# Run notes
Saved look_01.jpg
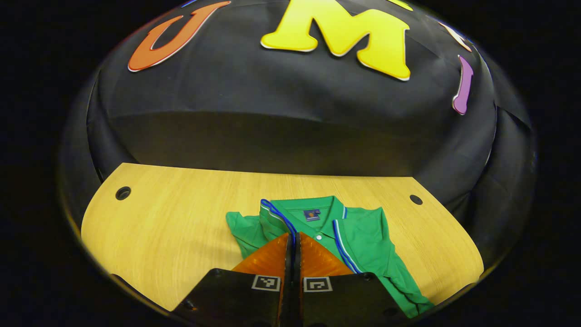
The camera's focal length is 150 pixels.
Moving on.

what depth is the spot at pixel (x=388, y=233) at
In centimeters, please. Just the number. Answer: 21.3
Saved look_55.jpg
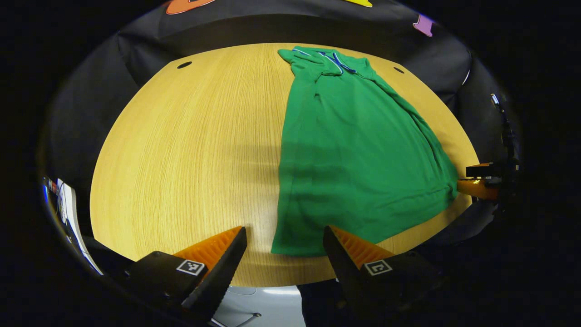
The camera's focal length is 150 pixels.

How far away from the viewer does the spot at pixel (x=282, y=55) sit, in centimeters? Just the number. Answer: 31.3
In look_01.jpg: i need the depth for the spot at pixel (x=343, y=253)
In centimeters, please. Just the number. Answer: 16.9
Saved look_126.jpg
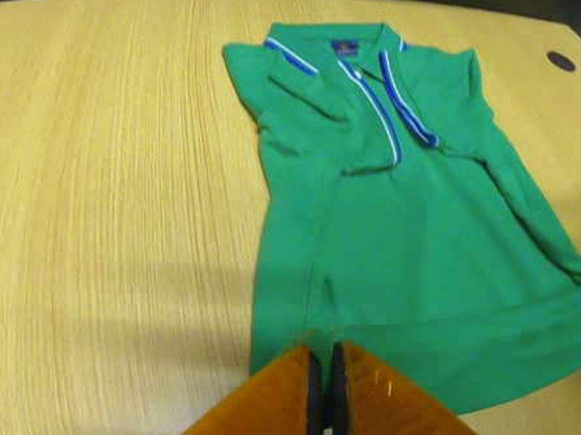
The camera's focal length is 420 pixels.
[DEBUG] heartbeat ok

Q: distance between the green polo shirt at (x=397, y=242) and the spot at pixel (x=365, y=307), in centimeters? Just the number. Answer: 5.3
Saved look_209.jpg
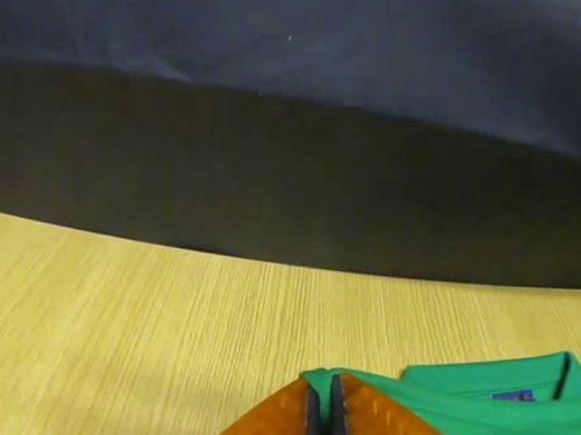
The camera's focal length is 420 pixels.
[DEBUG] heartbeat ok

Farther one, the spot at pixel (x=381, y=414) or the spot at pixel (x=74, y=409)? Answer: spot at pixel (x=74, y=409)
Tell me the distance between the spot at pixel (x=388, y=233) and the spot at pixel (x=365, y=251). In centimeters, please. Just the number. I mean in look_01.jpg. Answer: 8.1
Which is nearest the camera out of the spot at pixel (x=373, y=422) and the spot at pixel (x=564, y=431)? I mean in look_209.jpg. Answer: spot at pixel (x=373, y=422)
